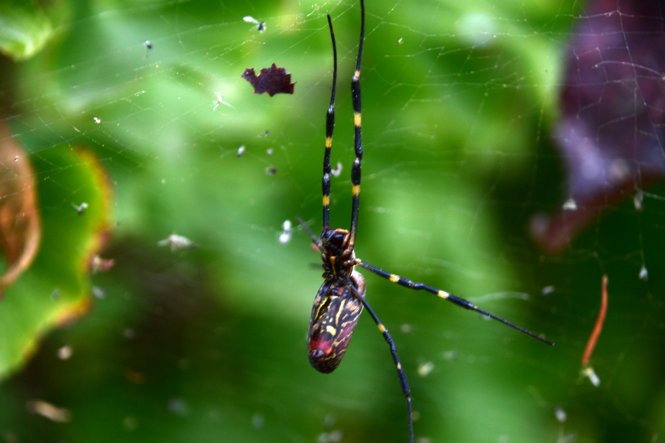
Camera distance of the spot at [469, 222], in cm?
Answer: The distance between the lens and the spot at [469, 222] is 7.8 centimeters.
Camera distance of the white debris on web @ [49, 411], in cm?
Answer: The distance between the lens and the white debris on web @ [49, 411] is 8.5 centimeters.
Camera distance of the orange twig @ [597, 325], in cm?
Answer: The distance between the lens and the orange twig @ [597, 325] is 8.3 centimeters.
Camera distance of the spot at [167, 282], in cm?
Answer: The distance between the lens and the spot at [167, 282] is 8.2 centimeters.
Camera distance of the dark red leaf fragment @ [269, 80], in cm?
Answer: The distance between the lens and the dark red leaf fragment @ [269, 80] is 6.5 centimeters.
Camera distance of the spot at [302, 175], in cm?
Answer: The distance between the lens and the spot at [302, 175] is 7.6 centimeters.
